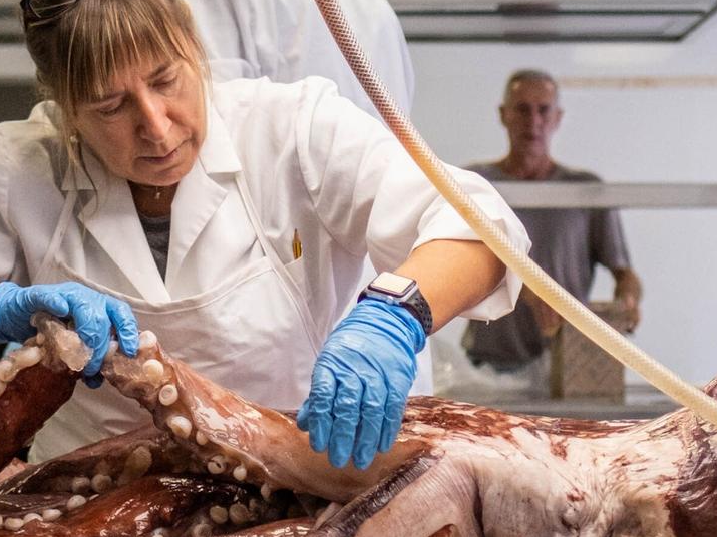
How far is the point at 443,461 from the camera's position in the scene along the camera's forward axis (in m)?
1.67

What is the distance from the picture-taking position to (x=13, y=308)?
6.09 feet

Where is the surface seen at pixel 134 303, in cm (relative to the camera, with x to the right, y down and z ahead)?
(-37, 6, 216)

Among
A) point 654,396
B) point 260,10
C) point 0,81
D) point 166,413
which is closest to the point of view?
point 166,413

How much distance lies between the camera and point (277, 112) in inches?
89.3

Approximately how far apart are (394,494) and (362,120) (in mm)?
813

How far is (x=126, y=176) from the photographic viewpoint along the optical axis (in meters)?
2.18

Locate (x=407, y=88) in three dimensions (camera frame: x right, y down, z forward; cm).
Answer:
(13, -47, 334)

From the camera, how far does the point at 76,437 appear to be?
229 centimetres

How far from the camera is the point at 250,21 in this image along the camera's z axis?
3.06 m

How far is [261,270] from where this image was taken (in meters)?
2.20

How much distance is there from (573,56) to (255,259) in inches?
130

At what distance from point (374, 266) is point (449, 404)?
1.86 ft

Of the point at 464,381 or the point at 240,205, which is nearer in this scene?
the point at 240,205

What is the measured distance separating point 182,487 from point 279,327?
0.51m

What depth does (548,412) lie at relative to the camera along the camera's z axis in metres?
3.86

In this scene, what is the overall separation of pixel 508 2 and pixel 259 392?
247 centimetres

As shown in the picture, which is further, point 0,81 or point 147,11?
point 0,81

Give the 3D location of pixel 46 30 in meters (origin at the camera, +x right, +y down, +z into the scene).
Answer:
(-0.48, -0.37, 2.02)

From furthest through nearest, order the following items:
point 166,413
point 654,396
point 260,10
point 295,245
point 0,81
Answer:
point 0,81 > point 654,396 > point 260,10 > point 295,245 > point 166,413

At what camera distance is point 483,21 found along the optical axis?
457cm

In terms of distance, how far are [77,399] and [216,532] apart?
62cm

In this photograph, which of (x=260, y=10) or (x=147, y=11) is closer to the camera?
(x=147, y=11)
